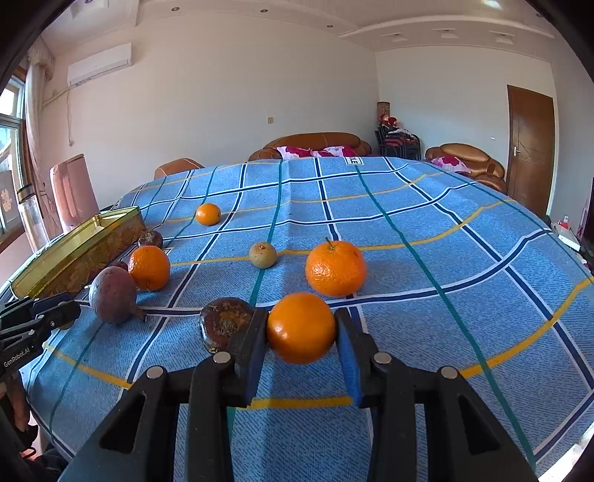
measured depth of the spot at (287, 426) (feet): 0.3
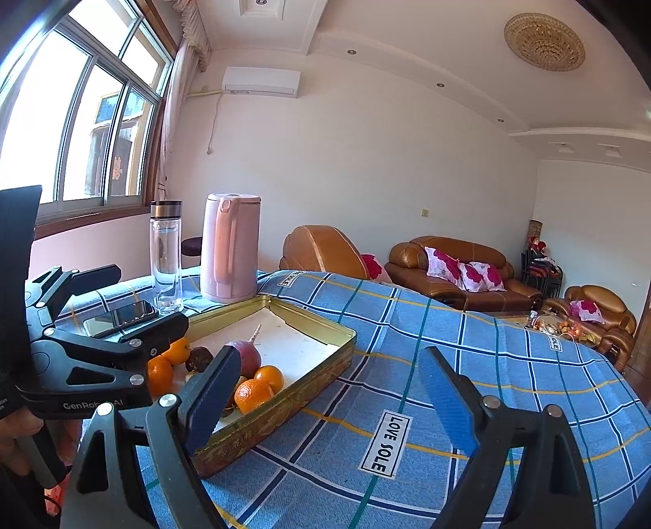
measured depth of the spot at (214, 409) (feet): 0.3
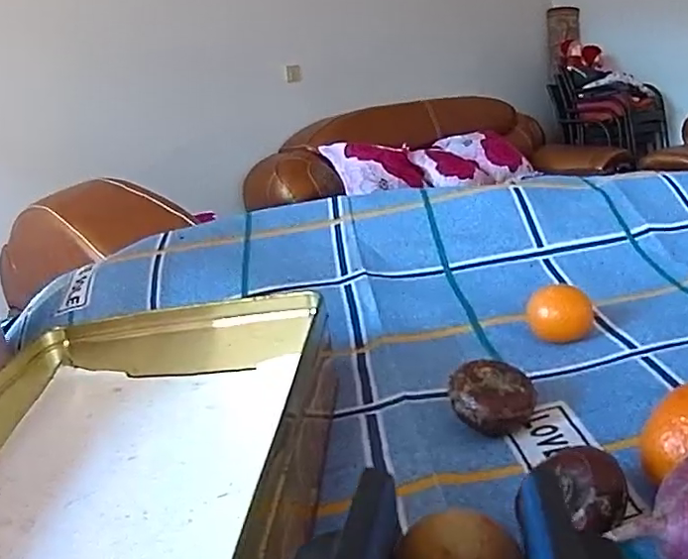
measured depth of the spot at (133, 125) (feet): 8.2
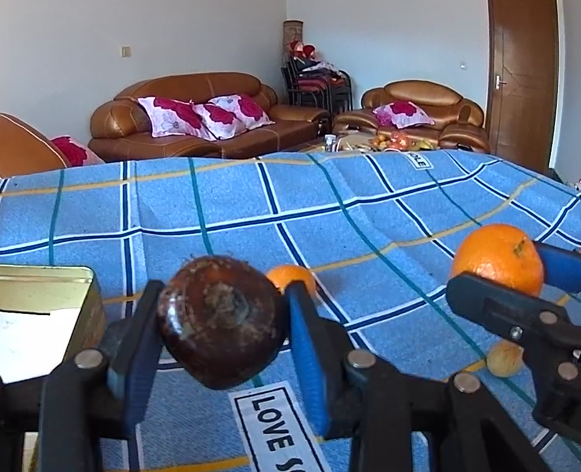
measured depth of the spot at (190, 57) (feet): 9.6
